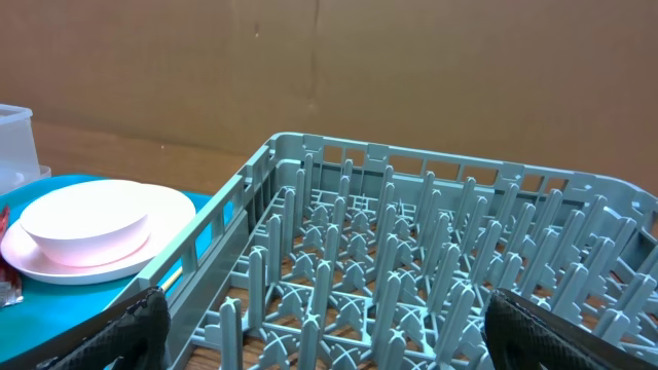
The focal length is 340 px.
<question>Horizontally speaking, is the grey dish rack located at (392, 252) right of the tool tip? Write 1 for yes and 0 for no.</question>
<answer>1</answer>
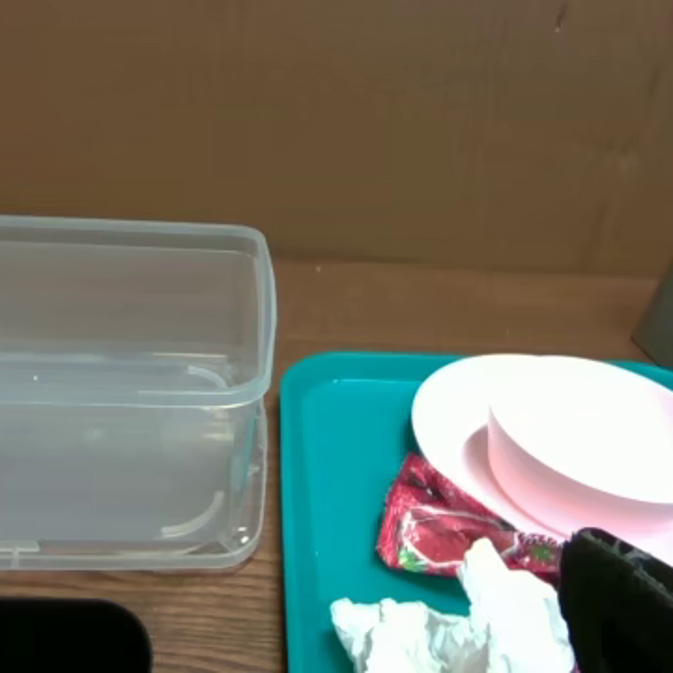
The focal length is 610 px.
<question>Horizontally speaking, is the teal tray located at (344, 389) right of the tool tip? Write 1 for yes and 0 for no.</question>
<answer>1</answer>
